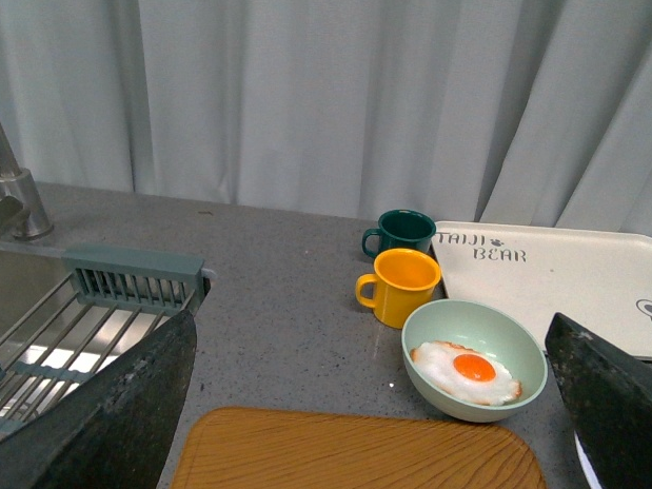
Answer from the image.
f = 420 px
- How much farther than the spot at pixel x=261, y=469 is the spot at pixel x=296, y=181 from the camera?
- 13.8 in
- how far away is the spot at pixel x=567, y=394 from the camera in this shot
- 3.6 in
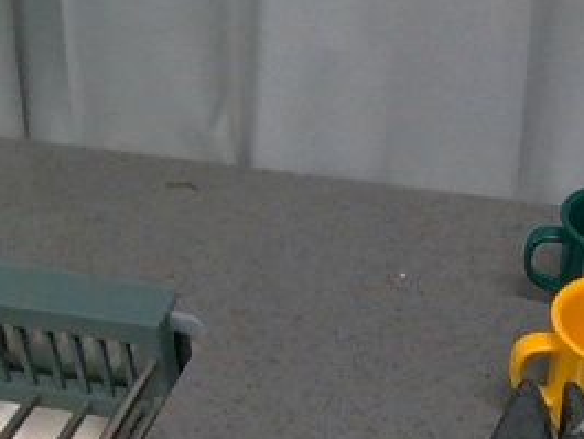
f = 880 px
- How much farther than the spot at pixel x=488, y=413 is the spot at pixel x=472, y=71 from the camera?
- 5.4 in
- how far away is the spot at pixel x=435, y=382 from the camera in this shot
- 19.4 in
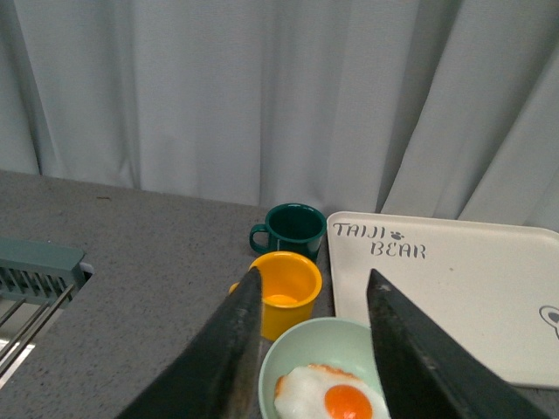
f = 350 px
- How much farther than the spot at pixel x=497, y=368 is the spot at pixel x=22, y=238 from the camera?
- 4.5 in
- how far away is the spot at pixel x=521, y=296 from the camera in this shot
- 17.5 in
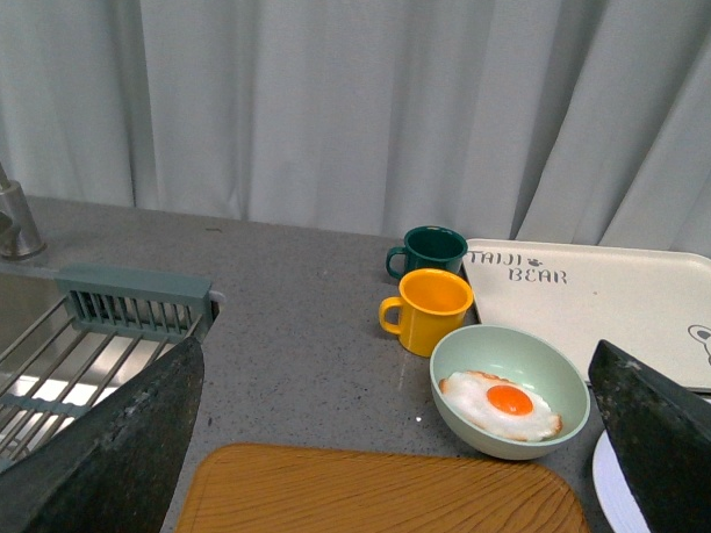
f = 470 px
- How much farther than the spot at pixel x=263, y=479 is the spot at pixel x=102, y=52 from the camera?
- 9.9 in
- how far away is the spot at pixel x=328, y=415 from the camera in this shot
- 16.5 in
